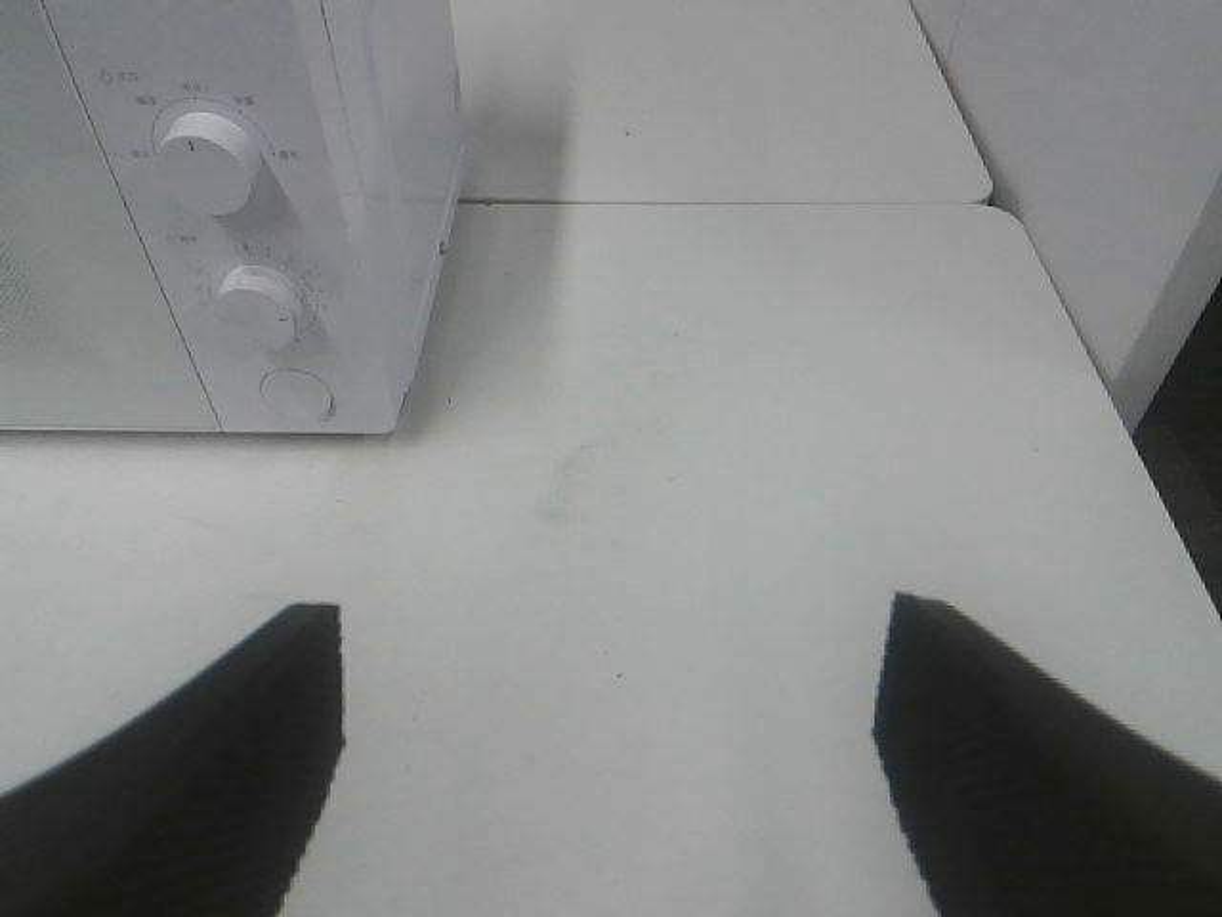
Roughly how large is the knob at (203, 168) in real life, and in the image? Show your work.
Real span ≈ 3.9 cm
Edges: (182, 201), (234, 123)
Span in pixels = sqrt((234 - 182)^2 + (201 - 123)^2) = 94 px
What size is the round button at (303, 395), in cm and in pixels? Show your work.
Real span ≈ 3.5 cm
Edges: (262, 395), (331, 395)
Span in pixels = 331 - 262 = 69 px
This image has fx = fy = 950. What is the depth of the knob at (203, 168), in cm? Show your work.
Depth = focal length * real span / span in pixels = 950 * 3.9 / 94 = 39.4 cm
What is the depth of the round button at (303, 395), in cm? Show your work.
Depth = focal length * real span / span in pixels = 950 * 3.5 / 69 = 48.2 cm
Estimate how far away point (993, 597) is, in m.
0.457
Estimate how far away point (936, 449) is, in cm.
52.2
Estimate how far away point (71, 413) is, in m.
0.502
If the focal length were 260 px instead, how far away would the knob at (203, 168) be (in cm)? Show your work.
Depth = focal length * real span / span in pixels = 260 * 3.9 / 94 = 10.8 cm
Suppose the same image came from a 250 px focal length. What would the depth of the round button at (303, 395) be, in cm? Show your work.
Depth = focal length * real span / span in pixels = 250 * 3.5 / 69 = 12.7 cm
